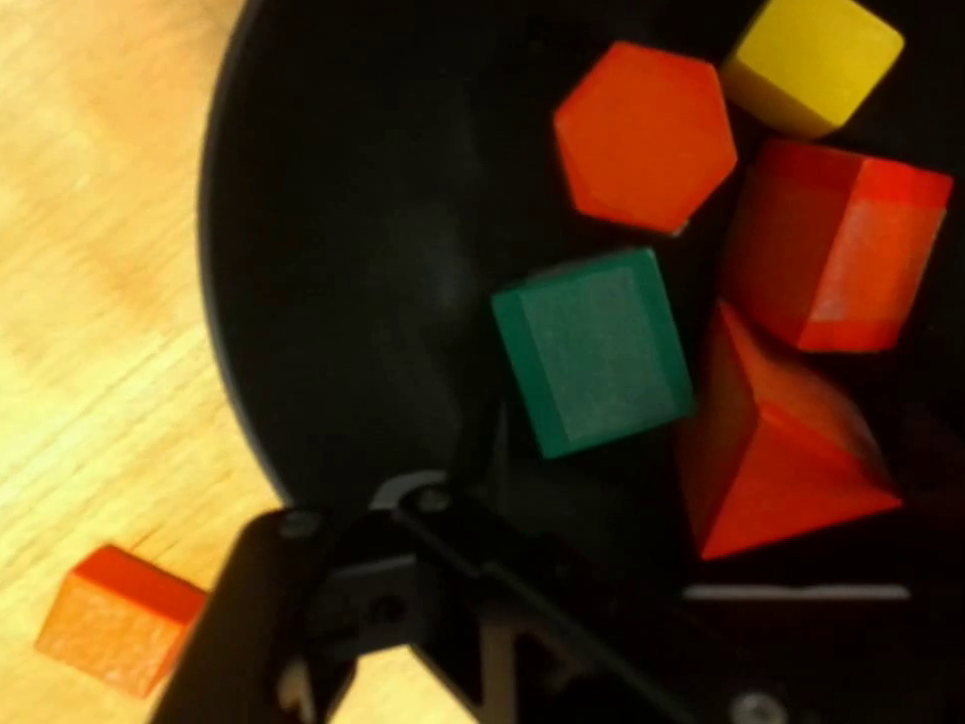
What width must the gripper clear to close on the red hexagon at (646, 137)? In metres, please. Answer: ~0.038 metres.
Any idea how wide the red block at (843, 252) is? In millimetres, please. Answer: ~44 millimetres.
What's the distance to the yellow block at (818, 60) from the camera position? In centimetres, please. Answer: ~15.0 centimetres.
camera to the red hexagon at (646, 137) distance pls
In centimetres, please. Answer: ~14.9 centimetres.
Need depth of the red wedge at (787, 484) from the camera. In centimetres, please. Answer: ~14.7 centimetres.
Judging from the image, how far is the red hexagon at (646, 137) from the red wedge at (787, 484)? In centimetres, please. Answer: ~7.5 centimetres.
